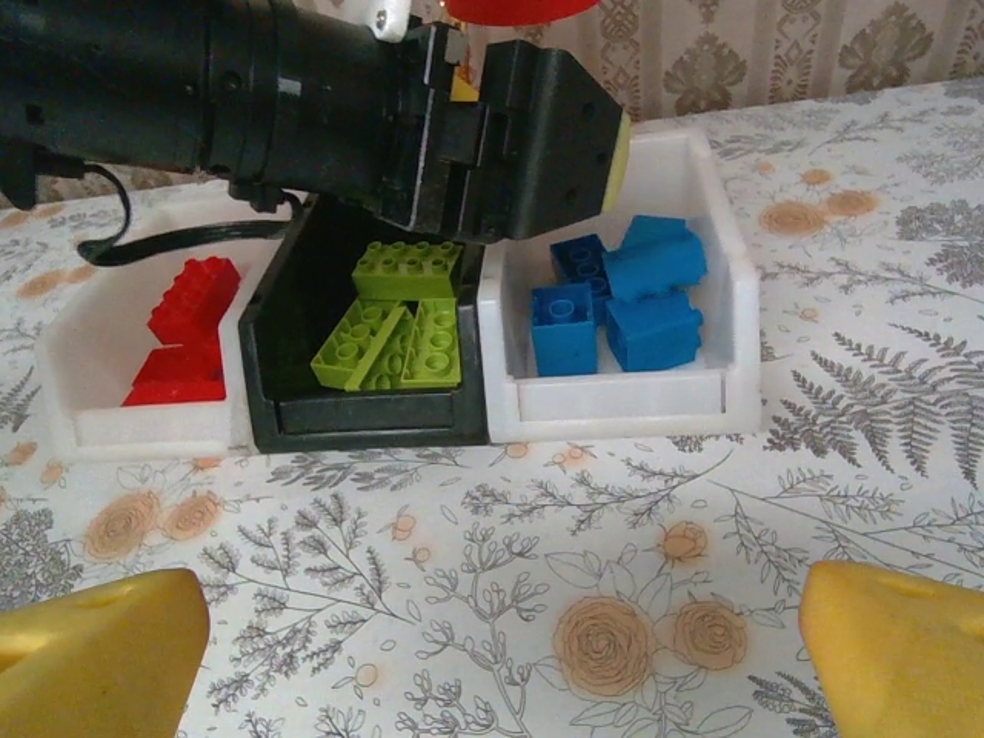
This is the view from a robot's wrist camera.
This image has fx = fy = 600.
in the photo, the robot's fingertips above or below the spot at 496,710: Above.
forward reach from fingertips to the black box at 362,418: 19 cm.
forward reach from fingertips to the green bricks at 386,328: 25 cm.
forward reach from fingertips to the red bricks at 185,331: 28 cm.
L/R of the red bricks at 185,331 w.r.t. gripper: Left.
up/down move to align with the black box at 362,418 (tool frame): Down by 7 cm.
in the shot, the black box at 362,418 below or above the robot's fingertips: Above.
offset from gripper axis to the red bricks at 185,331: Left by 19 cm, down by 6 cm.
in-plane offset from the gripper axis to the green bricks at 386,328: Left by 6 cm, down by 5 cm.
